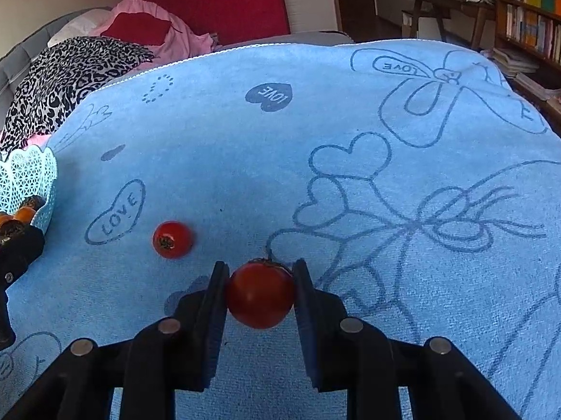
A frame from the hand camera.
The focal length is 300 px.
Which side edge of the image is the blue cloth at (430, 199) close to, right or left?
right
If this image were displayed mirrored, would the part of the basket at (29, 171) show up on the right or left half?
right
